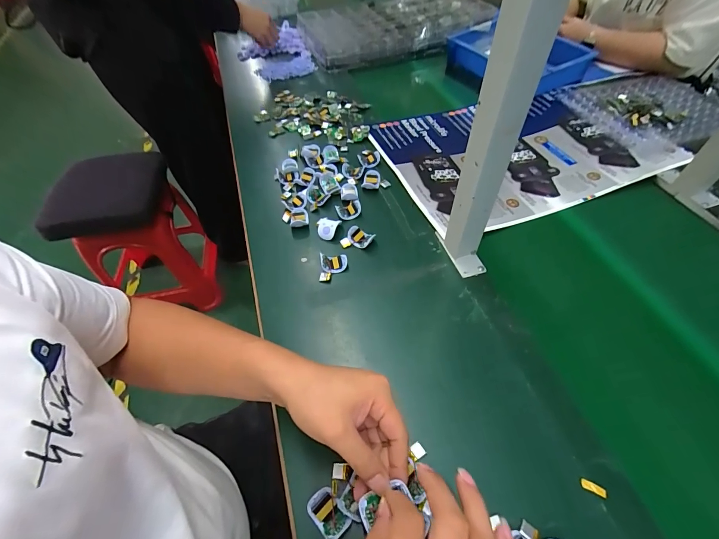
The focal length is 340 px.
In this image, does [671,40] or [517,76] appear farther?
[671,40]

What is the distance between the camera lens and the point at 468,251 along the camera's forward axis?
518mm

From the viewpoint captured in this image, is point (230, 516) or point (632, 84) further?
point (632, 84)

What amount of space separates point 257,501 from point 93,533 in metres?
0.310

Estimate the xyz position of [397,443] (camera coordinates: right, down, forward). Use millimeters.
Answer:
(33, 148, 293)

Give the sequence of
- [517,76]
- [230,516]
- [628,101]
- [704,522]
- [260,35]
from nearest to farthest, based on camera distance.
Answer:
[517,76]
[230,516]
[704,522]
[628,101]
[260,35]

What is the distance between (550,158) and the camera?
684 mm

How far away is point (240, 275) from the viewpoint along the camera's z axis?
57.18 inches

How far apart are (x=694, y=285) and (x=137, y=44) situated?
1.089 metres

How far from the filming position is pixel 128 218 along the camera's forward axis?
42.47 inches

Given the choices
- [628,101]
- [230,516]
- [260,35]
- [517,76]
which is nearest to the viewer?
[517,76]

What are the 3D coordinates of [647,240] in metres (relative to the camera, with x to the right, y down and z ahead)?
(0.467, -0.048, 0.558)

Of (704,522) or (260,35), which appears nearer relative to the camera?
(704,522)

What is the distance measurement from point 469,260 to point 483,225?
0.068 m

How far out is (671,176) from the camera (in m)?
0.619

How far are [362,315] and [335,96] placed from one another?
2.041ft

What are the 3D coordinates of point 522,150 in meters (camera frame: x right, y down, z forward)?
(0.335, -0.245, 0.707)

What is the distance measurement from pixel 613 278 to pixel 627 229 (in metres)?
0.088

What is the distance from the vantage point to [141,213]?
3.585 ft

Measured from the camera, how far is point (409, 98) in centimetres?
107.4

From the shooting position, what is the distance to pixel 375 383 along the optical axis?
301 mm

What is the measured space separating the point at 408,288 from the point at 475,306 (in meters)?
0.096

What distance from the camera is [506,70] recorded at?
0.993 ft
